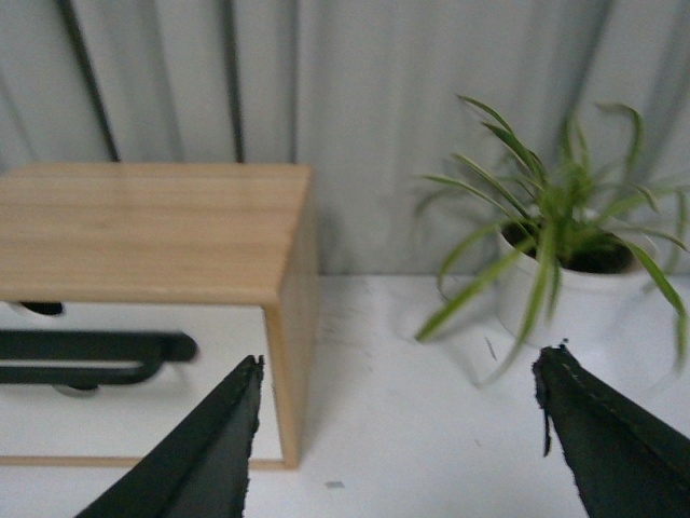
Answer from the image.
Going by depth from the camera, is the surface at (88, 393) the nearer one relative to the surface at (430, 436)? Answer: yes
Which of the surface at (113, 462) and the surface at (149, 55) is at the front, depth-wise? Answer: the surface at (113, 462)
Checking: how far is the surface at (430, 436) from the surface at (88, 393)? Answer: 12.5 in
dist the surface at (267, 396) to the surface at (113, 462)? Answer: 7.2 in
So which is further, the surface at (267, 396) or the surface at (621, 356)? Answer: the surface at (621, 356)
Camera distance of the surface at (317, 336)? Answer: 22.4 in
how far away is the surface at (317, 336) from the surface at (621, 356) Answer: 15.1 in
